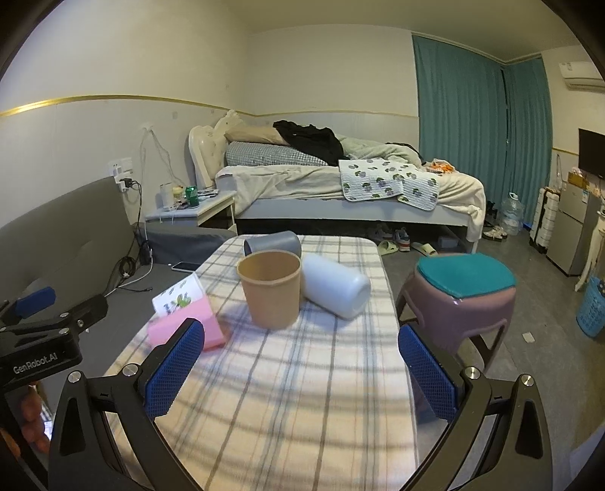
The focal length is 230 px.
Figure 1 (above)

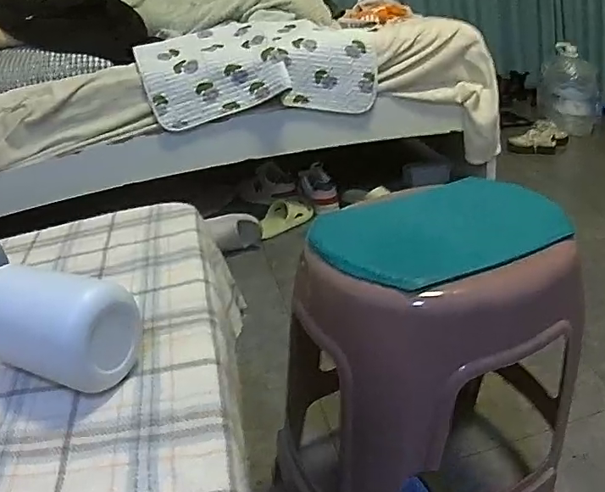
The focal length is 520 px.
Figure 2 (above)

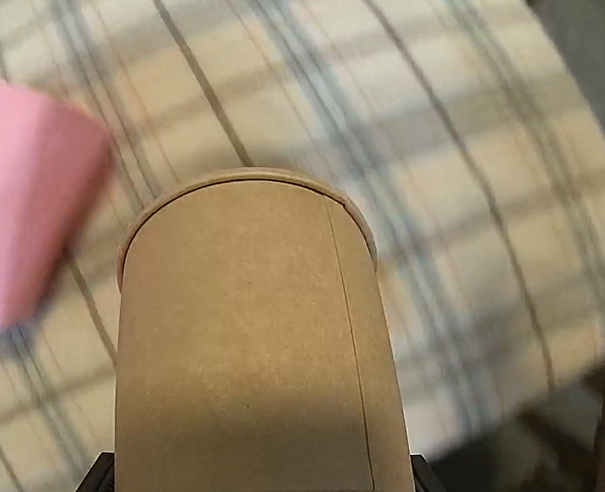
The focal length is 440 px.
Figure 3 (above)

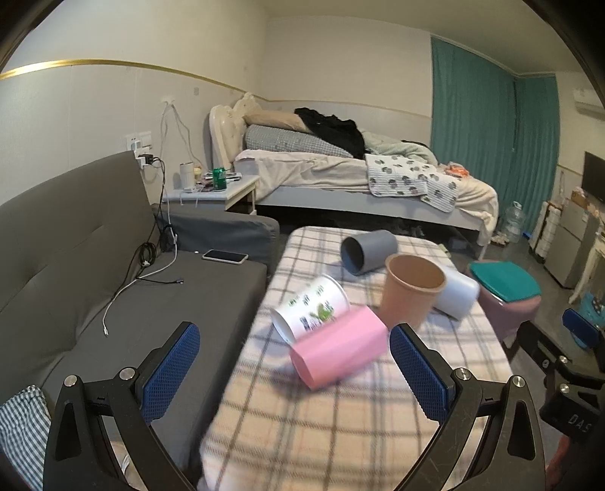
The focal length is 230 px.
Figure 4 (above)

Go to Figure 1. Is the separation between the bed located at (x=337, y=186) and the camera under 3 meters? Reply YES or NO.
YES
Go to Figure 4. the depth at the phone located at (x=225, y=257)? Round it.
The distance between the lens and the phone located at (x=225, y=257) is 0.8 meters.
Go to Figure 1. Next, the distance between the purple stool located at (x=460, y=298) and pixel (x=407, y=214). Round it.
The distance from the purple stool located at (x=460, y=298) to pixel (x=407, y=214) is 1.1 meters.
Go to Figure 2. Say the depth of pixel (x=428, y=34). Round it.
The distance from the camera to pixel (x=428, y=34) is 1.5 meters.
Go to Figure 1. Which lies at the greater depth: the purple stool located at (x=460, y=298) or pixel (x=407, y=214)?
Of the purple stool located at (x=460, y=298) and pixel (x=407, y=214), the more remote from the camera is pixel (x=407, y=214).
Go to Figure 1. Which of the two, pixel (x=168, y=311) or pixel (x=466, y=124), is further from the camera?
Of pixel (x=168, y=311) and pixel (x=466, y=124), the more distant from the viewpoint is pixel (x=466, y=124).
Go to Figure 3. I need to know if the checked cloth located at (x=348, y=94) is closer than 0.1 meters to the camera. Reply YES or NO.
NO
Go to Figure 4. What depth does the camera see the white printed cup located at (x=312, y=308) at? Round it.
The distance between the lens and the white printed cup located at (x=312, y=308) is 0.3 meters.
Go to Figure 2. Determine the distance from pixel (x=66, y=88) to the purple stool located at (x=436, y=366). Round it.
As the crow flies, pixel (x=66, y=88) to the purple stool located at (x=436, y=366) is 1.3 meters.
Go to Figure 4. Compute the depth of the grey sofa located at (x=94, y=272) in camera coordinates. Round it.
The z-distance from the camera to the grey sofa located at (x=94, y=272) is 0.5 meters.
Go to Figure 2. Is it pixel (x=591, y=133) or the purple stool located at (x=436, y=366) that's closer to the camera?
Out of pixel (x=591, y=133) and the purple stool located at (x=436, y=366), closest to the camera is the purple stool located at (x=436, y=366).
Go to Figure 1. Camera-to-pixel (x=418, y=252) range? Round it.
The camera's distance to pixel (x=418, y=252) comes out to 1.6 meters.
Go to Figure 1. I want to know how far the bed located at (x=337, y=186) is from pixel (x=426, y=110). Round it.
In the real scene, the bed located at (x=337, y=186) and pixel (x=426, y=110) are separated by 2.2 meters, point to point.
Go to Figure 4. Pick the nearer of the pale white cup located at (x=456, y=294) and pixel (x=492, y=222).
Measured from the camera, the closer of the pale white cup located at (x=456, y=294) and pixel (x=492, y=222) is the pale white cup located at (x=456, y=294).
